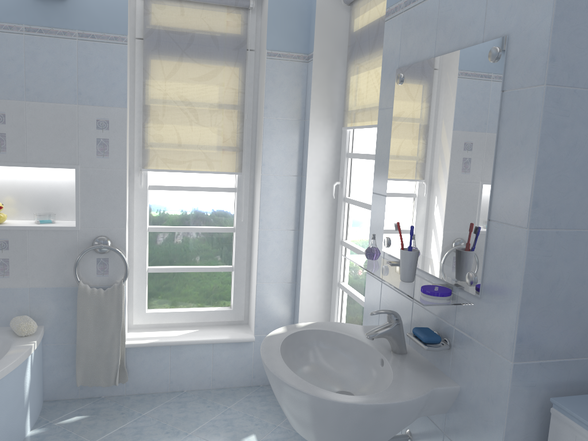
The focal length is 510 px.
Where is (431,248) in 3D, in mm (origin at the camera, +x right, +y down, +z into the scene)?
(436, 88, 1616)

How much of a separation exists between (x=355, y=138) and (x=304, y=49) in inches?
25.1

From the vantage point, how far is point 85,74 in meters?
2.70

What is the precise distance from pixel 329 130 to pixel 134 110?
45.3 inches

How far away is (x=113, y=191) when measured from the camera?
2.83 m

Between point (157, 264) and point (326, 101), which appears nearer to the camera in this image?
point (326, 101)

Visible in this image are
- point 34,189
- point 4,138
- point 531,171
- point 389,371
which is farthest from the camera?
point 34,189

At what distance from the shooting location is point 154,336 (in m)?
3.07

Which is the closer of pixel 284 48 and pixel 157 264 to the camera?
pixel 284 48

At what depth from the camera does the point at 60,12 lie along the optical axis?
263 cm

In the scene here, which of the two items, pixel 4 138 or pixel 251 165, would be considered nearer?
pixel 4 138

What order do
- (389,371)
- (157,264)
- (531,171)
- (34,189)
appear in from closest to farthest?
(531,171)
(389,371)
(34,189)
(157,264)

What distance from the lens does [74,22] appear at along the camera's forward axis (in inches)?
105

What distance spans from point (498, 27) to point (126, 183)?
2.13m

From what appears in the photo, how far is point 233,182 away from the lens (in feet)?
10.5

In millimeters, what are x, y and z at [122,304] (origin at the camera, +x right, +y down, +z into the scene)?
(-963, 468, 2851)

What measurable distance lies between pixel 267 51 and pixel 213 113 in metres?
0.49

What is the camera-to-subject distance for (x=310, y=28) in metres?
2.97

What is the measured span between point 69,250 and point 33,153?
551 mm

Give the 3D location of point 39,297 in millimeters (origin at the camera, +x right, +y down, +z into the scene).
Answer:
(-1405, 423, 2810)

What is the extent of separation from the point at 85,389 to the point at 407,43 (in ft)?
8.35

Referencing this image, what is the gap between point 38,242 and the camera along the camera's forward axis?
9.08ft

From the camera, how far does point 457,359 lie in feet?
4.85
